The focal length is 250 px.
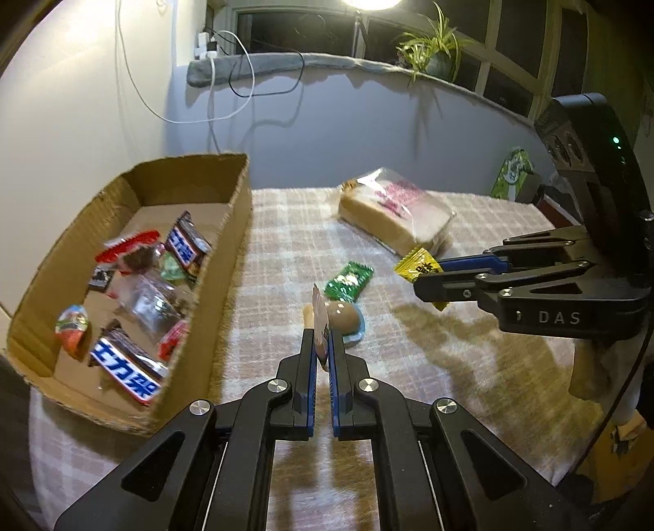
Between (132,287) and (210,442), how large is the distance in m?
0.15

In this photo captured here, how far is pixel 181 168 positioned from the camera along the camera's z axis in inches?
9.37

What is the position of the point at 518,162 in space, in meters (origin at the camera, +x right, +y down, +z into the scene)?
(0.734, -0.409, 0.662)

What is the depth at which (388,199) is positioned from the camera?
0.24m

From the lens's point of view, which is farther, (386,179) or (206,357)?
(386,179)

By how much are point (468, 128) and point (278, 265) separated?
2.731ft

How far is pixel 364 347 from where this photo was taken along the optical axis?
0.561 ft

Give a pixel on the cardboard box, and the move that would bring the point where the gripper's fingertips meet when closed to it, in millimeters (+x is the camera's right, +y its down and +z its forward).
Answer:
(200, 310), offset (-63, -15, -12)

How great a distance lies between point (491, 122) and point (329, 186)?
64.8 cm

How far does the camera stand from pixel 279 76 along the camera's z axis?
0.48 m

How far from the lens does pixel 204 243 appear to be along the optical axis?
0.18 m

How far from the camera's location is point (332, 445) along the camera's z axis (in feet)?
0.40

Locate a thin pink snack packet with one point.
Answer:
(320, 322)

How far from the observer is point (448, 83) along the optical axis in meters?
0.53

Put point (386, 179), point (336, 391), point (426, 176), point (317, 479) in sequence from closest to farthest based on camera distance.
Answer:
point (336, 391) → point (317, 479) → point (386, 179) → point (426, 176)

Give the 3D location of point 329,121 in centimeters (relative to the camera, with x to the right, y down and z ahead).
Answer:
(1.9, -41.0, 60.3)

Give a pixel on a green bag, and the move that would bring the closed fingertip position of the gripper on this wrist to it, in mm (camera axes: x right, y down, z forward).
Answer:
(512, 172), offset (722, -413, 569)

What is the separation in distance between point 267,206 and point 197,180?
90 mm

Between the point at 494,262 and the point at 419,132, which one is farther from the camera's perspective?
the point at 419,132

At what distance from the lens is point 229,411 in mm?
69
